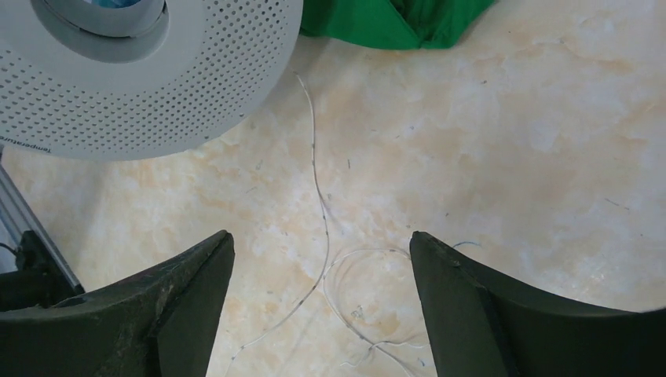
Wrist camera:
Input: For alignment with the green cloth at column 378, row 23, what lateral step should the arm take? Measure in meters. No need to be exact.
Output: 0.03 m to the right
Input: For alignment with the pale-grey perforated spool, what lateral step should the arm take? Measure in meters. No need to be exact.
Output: 0.13 m to the left
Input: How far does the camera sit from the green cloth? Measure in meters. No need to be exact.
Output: 0.22 m
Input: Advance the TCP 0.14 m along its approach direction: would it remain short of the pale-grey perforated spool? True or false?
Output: False
